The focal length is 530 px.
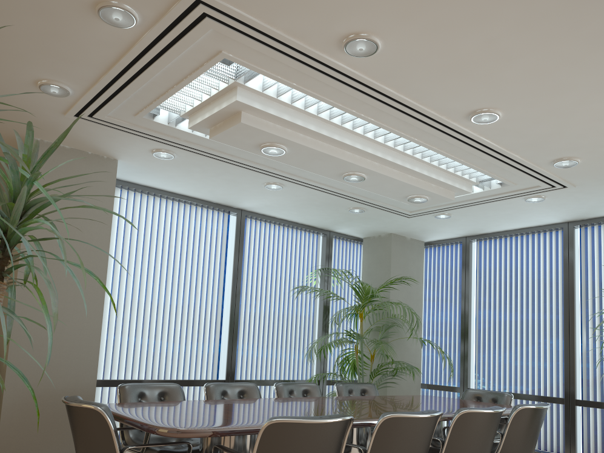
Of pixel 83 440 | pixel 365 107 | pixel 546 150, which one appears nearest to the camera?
pixel 83 440

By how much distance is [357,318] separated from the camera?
798cm

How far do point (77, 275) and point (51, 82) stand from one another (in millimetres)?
1915

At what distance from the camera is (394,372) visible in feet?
23.7

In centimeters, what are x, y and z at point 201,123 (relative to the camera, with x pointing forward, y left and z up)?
(428, 78, 80)

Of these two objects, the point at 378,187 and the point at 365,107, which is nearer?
the point at 365,107

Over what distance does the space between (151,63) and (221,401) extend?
2.70 meters

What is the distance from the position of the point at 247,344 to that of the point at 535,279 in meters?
4.04

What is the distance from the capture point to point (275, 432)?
112 inches

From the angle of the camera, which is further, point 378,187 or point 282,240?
point 282,240

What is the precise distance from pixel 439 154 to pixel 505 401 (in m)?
2.87

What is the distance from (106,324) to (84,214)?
1417mm

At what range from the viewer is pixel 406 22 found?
10.1 ft

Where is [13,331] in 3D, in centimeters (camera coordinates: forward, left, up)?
(467, 256, -93)

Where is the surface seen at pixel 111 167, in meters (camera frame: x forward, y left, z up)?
(5.49, 1.92, 0.59)

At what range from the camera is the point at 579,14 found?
2.91 metres

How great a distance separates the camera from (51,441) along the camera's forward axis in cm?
471

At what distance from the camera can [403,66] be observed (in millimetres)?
3510

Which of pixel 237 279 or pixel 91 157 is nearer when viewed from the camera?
pixel 91 157

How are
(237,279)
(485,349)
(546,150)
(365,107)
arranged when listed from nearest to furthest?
(365,107) < (546,150) < (237,279) < (485,349)

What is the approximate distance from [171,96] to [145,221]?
8.98ft

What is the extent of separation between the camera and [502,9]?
2.91 meters

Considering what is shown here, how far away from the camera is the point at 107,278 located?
6.03m
